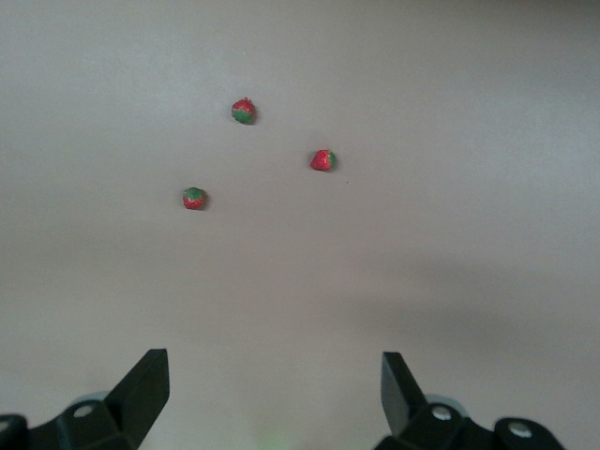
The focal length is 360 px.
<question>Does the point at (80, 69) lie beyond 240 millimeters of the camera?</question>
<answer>yes</answer>
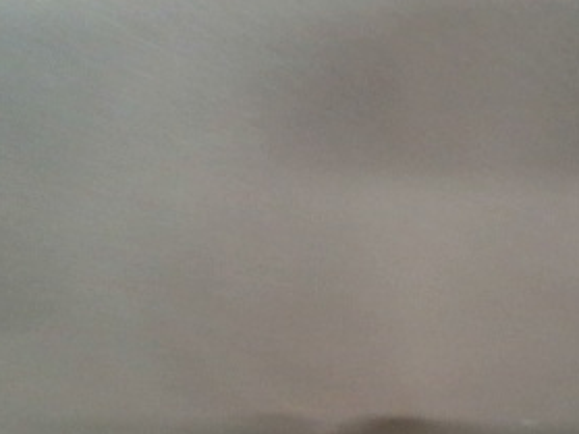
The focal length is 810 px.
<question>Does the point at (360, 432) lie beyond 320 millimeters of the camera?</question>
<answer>no</answer>
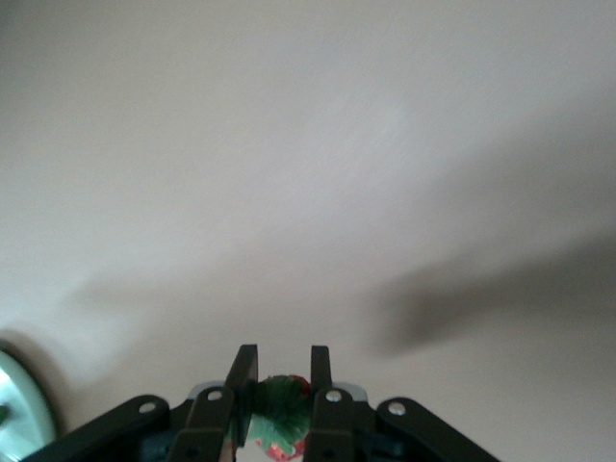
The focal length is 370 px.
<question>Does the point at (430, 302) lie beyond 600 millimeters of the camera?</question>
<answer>no</answer>
